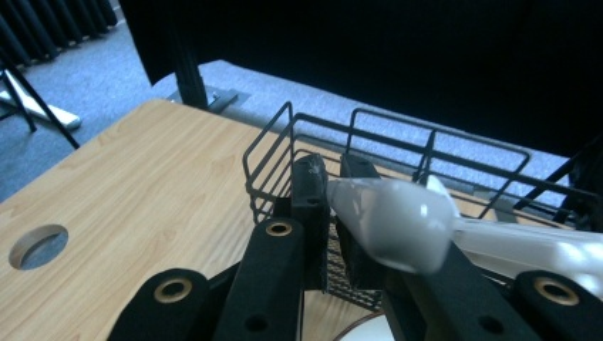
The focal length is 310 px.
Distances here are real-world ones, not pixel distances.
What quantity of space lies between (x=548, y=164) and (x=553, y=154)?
0.355 metres

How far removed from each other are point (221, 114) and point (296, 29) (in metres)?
0.540

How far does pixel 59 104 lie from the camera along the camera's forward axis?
4.845ft

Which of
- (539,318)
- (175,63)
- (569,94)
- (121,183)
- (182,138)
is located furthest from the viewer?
(175,63)

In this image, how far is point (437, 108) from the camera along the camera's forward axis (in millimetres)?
1093

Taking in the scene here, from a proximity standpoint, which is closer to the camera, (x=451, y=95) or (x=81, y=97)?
(x=451, y=95)

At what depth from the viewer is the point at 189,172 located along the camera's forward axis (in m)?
0.368

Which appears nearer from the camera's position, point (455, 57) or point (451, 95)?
point (455, 57)

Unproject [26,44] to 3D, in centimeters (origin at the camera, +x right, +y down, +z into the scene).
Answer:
(-147.5, -67.9, 164.5)

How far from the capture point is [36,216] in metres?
0.322

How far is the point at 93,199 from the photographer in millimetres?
339

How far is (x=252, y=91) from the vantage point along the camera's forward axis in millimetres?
1583

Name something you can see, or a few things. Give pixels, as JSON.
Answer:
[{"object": "white spoon", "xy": [398, 222]}, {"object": "black wire basket", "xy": [370, 138]}]

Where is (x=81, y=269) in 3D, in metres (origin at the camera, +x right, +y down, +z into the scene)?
(-0.204, 0.091, 0.284)

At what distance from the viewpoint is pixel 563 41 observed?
804mm

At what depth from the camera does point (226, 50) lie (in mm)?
1377

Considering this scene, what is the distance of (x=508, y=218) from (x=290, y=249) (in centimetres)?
34.5

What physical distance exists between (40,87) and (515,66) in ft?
6.829
